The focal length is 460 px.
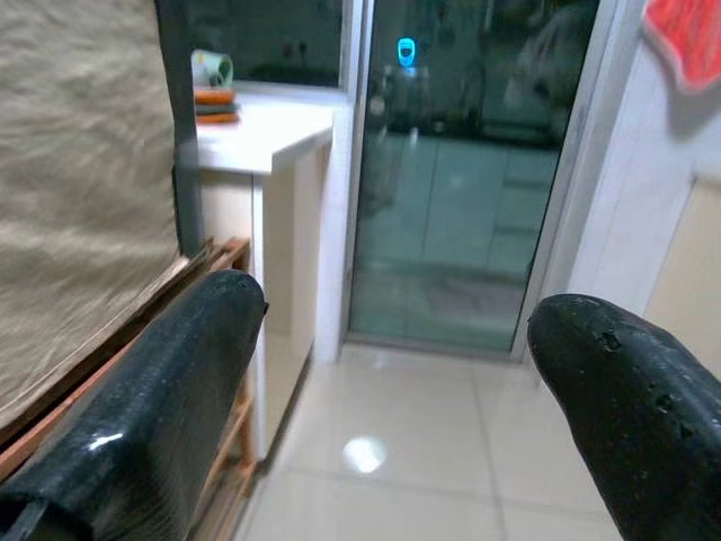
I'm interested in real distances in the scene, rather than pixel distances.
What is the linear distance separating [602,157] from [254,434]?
1067mm

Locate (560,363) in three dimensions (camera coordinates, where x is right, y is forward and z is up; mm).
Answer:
(39, 90, -19)

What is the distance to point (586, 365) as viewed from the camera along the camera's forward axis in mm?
81

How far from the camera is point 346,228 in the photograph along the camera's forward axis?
129.7cm

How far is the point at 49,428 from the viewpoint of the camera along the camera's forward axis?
0.40m

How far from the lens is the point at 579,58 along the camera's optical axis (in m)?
1.21

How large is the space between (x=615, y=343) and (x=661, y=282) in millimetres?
1372

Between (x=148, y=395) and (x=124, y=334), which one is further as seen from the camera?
(x=124, y=334)

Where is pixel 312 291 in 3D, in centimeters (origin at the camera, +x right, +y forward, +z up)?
(-13.1, 128.3, -7.2)

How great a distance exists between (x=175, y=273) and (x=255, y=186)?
0.25m

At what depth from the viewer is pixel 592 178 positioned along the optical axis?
121.0 centimetres

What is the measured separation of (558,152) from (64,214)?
1250 mm

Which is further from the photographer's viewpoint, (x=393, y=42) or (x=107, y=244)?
(x=393, y=42)

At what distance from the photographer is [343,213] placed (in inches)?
50.32

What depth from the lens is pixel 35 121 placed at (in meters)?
0.36

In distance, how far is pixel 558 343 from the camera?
89 mm

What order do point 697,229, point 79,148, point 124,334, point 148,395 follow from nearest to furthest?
point 148,395, point 79,148, point 124,334, point 697,229

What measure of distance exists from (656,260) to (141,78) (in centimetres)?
126.9

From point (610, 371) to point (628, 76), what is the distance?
4.188 ft

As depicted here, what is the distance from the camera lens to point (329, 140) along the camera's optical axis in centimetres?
117.4

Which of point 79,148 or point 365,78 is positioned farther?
point 365,78

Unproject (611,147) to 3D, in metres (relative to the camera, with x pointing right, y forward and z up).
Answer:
(0.629, 1.152, 0.296)

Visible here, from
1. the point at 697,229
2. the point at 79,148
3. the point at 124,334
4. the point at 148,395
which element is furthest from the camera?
the point at 697,229
